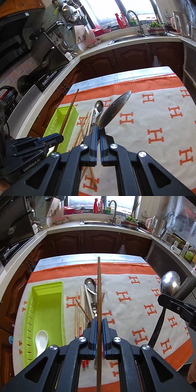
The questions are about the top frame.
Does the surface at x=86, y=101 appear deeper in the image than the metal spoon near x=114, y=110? yes
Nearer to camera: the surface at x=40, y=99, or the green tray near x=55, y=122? the green tray near x=55, y=122
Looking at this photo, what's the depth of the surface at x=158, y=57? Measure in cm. 68.2 cm
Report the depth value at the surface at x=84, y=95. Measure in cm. 49.2 cm
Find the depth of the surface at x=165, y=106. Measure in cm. 25.3 cm
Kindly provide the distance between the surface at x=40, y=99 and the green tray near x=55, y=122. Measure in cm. 21.4 cm
